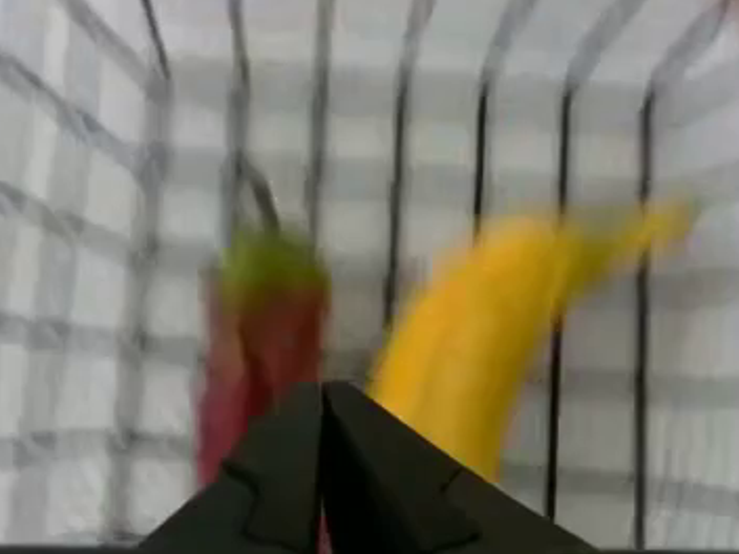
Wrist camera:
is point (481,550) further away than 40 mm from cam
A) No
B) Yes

B) Yes

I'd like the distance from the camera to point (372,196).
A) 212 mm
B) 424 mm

A) 212 mm

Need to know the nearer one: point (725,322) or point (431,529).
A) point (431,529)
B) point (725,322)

A) point (431,529)

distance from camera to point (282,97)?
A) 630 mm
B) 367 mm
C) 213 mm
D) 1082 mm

C) 213 mm

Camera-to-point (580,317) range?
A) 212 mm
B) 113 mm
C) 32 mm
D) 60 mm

A) 212 mm

